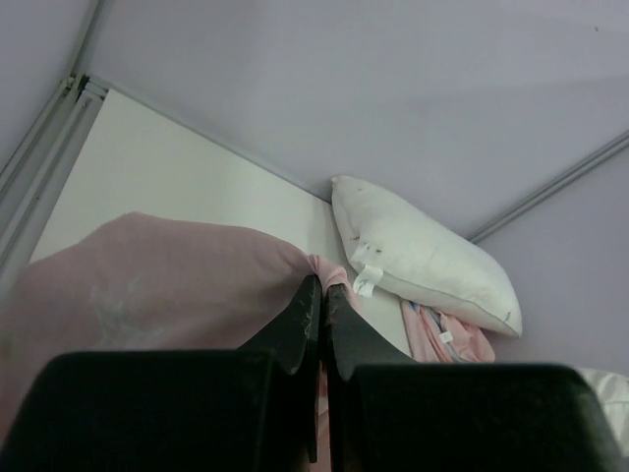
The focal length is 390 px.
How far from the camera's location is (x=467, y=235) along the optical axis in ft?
4.313

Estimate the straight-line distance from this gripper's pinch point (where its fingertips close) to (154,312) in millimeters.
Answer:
86

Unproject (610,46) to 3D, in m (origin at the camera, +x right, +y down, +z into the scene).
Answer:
(0.643, -0.419, 0.838)

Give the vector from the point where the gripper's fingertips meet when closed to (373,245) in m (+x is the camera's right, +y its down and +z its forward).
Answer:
(0.116, 0.000, 0.679)

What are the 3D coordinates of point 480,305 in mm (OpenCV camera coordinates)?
(424, 181, 1009)

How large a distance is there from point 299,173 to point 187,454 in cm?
101.9

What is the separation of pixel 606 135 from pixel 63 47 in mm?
1281

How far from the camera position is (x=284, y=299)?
6.46 inches

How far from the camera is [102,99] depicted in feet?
2.473

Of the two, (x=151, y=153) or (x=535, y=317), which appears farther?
(x=535, y=317)

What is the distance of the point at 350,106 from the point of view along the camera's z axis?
2.946 feet

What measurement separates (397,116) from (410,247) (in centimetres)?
32.0

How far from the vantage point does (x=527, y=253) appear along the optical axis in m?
1.173

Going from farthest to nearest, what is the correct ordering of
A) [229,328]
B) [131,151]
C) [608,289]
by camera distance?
[608,289], [131,151], [229,328]

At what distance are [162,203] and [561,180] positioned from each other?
3.632 ft

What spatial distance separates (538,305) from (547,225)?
24.5 cm

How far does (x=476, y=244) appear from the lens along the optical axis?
1.320m

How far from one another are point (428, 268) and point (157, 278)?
0.798m

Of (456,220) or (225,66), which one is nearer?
(225,66)

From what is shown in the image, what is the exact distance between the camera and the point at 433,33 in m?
0.786

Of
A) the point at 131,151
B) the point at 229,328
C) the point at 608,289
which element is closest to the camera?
the point at 229,328

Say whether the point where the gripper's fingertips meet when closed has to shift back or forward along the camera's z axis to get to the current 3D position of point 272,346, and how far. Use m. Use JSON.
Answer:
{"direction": "back", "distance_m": 0.067}

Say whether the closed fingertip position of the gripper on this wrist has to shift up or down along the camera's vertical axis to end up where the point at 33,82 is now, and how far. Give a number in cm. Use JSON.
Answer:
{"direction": "up", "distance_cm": 25.3}

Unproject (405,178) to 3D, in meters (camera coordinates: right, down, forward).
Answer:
(0.242, -0.164, 1.082)

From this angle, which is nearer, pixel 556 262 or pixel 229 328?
pixel 229 328

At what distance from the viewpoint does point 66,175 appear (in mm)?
597

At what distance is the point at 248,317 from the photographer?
16.9 cm
